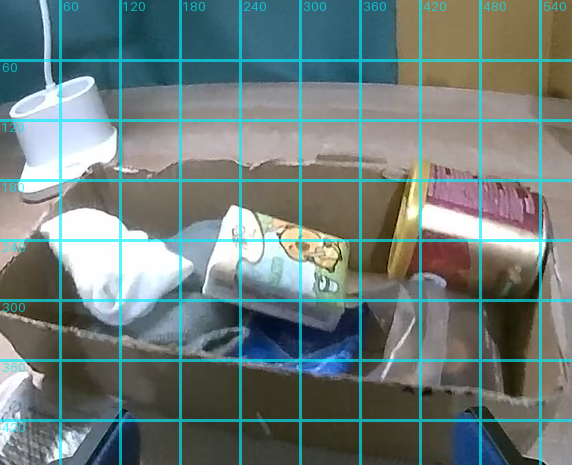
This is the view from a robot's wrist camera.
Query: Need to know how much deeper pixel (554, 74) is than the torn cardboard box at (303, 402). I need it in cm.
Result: 26.3 cm
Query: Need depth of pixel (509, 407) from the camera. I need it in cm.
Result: 12.8 cm
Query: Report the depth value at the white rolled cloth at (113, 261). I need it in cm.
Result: 20.8 cm
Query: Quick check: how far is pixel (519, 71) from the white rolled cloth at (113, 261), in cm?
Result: 43.0 cm
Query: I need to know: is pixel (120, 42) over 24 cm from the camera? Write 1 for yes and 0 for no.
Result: 1
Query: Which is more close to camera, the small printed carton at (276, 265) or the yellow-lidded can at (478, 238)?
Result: the yellow-lidded can
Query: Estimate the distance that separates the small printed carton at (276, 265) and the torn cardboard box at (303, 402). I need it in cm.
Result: 6.9 cm
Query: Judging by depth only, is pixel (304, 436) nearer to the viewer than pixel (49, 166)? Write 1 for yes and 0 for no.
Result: 1
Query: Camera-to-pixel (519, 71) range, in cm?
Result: 42.7 cm
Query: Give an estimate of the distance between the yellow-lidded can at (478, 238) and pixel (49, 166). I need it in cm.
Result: 38.7 cm
